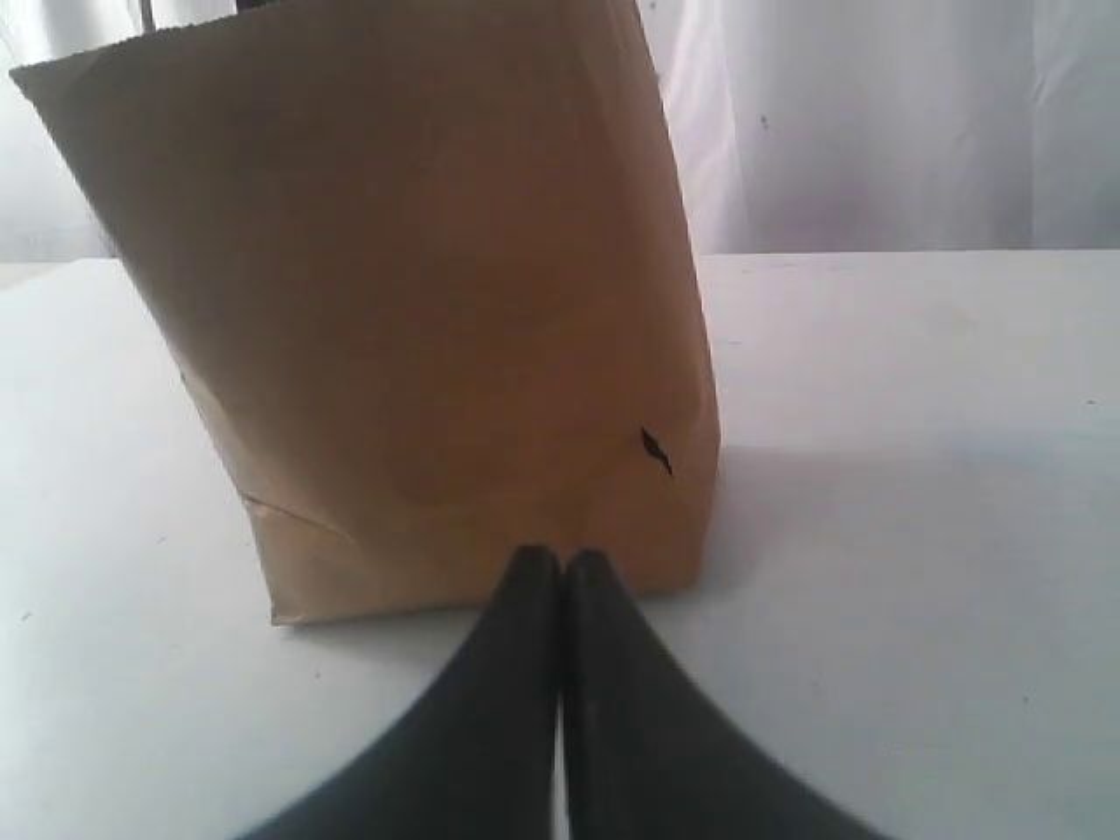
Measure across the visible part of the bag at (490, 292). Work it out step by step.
Physical span ≈ 21.2 cm
Opposite edges: (174, 353), (690, 255)
Span in pixels = sqrt((690 - 174)^2 + (353 - 255)^2) = 525 px
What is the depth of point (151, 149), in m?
0.29
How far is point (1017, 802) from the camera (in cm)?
26.6
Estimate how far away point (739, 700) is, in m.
0.32
